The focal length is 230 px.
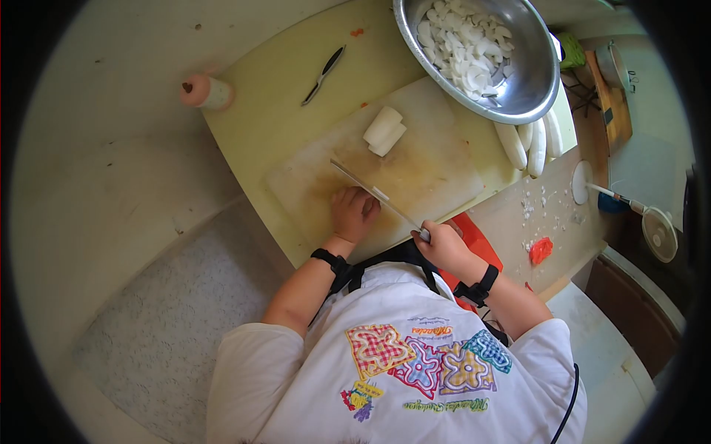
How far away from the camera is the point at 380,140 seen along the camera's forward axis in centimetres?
42.3

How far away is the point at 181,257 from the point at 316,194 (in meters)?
0.469

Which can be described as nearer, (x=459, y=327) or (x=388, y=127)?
(x=459, y=327)

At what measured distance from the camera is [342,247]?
0.455 meters

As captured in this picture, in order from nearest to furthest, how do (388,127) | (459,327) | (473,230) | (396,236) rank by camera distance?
(459,327) < (388,127) < (396,236) < (473,230)

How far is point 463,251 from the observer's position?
378mm

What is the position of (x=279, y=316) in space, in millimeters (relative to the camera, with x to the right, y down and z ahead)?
(-123, 154, 335)

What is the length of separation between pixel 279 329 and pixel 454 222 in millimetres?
930

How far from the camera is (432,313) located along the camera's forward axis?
29.7 cm

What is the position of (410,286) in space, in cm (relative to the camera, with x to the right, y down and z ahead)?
(9.4, 10.9, 36.7)

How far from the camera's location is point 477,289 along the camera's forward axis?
35.2cm

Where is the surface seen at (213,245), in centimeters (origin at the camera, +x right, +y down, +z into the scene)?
(-50.9, 8.3, 70.0)

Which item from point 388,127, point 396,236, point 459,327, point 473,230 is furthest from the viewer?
point 473,230

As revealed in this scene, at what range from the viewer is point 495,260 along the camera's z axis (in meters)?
0.905

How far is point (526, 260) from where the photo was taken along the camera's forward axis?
1559 millimetres

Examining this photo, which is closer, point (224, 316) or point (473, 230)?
point (224, 316)

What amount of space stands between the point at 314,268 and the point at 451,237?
259 millimetres

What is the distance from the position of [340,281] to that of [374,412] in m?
0.327

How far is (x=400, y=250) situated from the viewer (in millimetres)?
562

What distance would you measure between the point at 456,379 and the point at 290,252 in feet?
1.574

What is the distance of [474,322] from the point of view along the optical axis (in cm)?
27.2

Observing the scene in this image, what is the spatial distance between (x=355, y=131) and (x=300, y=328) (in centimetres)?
39.8

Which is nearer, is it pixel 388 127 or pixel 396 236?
pixel 388 127
